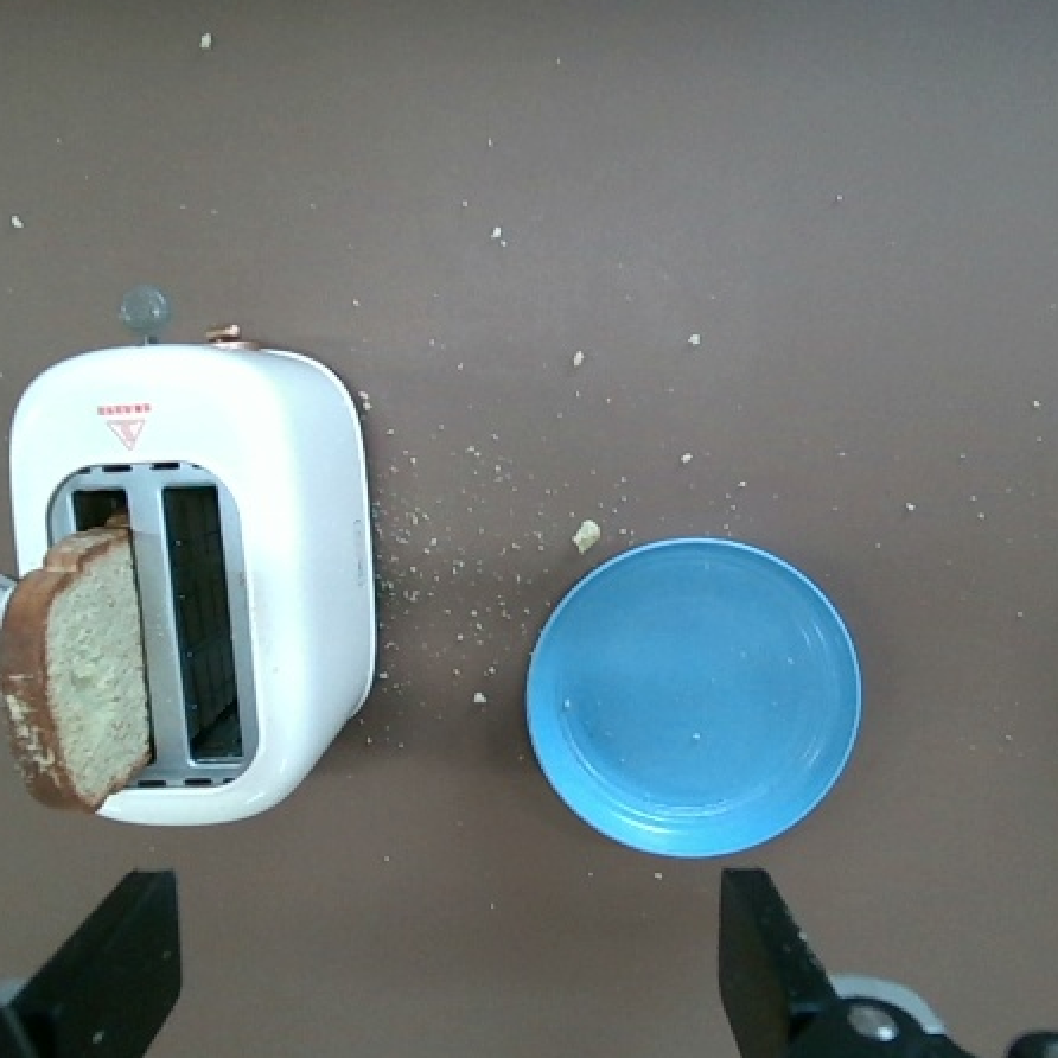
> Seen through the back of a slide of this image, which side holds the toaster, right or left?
right
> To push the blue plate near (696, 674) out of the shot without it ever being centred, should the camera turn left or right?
left
